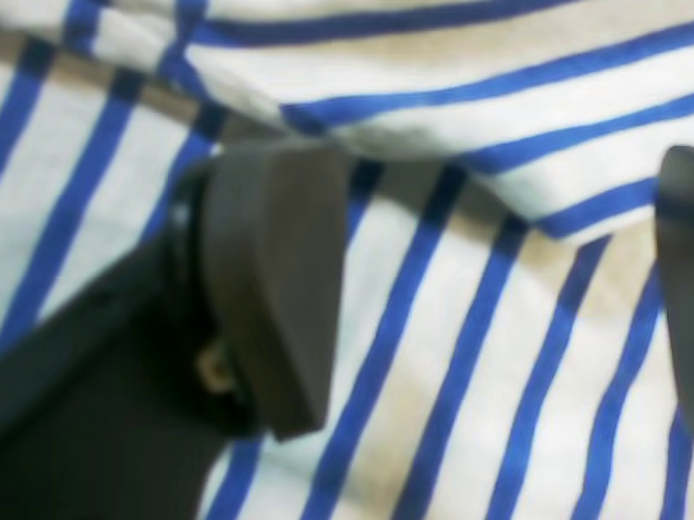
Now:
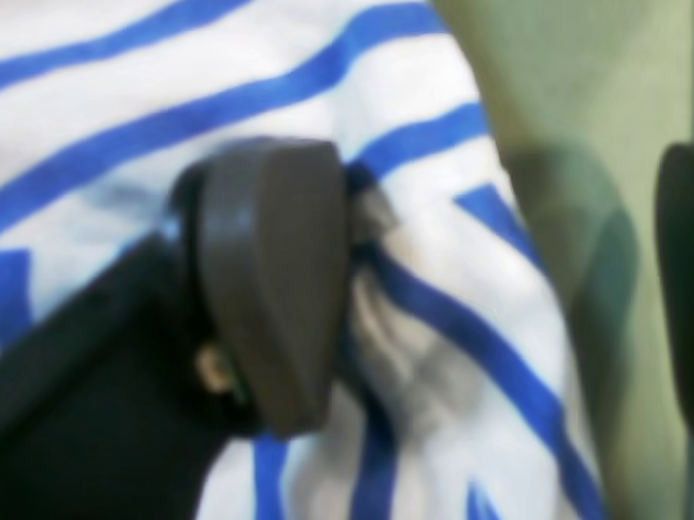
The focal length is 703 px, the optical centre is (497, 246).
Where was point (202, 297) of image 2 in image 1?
on the gripper
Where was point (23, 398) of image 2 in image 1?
on the gripper
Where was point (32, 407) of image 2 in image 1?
on the gripper
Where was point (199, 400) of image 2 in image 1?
on the gripper
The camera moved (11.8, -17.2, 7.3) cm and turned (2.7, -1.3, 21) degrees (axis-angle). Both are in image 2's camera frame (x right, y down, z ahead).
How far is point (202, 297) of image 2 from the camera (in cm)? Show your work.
Same point in image 1: it moves with the camera, so can't triangulate
Estimated depth ≈ 7.9 cm
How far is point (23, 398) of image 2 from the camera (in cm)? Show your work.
Same point in image 1: it moves with the camera, so can't triangulate
Estimated depth ≈ 6.2 cm
